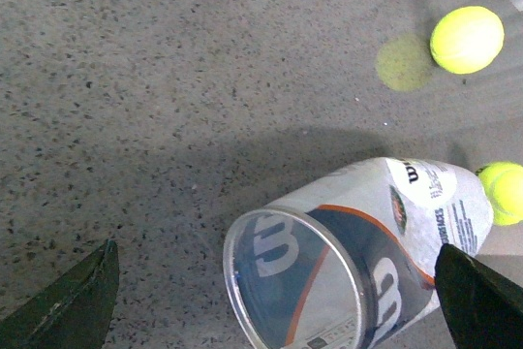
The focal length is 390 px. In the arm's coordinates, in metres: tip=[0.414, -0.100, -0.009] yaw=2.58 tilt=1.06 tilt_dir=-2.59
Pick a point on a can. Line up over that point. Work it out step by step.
Can: pixel (366, 289)
Going straight down, the gripper lands at: (136, 282)
Error right in the image: about 0.058 m
Error up in the image: about -0.002 m
Image right, in the arm's axes = (cos(yaw), sin(yaw)) = (cos(2.58), sin(2.58)) = (-0.846, 0.533)
Image up, in the arm's axes = (-sin(yaw), cos(yaw)) = (-0.533, -0.846)
Move = error right * image right + error up * image up = 0.058 * (-0.846, 0.533) + (-0.002) * (-0.533, -0.846) = (-0.048, 0.033) m
Goal = tip + move = (0.414, -0.100) + (-0.048, 0.033) = (0.366, -0.067) m
Distance to move = sqrt((-0.048)^2 + 0.033^2) = 0.058 m
Lined up before the move (within 0.02 m)? 0.058 >= 0.02, so no
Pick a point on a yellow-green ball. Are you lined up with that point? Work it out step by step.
Yellow-green ball: pixel (467, 37)
Going straight down, the gripper lands at: (136, 282)
Error right in the image: about 0.298 m
Error up in the image: about 0.260 m
Image right, in the arm's axes = (cos(yaw), sin(yaw)) = (cos(2.58), sin(2.58)) = (-0.846, 0.533)
Image up, in the arm's axes = (-sin(yaw), cos(yaw)) = (-0.533, -0.846)
Move = error right * image right + error up * image up = 0.298 * (-0.846, 0.533) + 0.260 * (-0.533, -0.846) = (-0.391, -0.061) m
Goal = tip + move = (0.414, -0.100) + (-0.391, -0.061) = (0.023, -0.161) m
Distance to move = sqrt((-0.391)^2 + (-0.061)^2) = 0.396 m
Lined up (within 0.02 m)? 0.396 >= 0.02, so no
